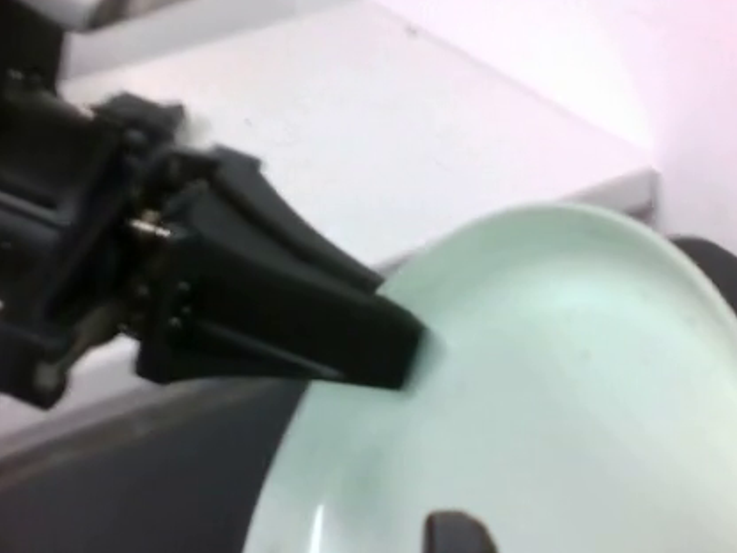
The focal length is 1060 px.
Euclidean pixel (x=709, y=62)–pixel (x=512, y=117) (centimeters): 18
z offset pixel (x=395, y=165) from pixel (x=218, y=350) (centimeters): 61
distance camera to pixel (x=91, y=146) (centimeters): 25
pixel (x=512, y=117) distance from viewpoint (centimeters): 91
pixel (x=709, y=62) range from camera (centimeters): 78
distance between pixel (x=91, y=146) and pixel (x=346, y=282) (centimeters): 7
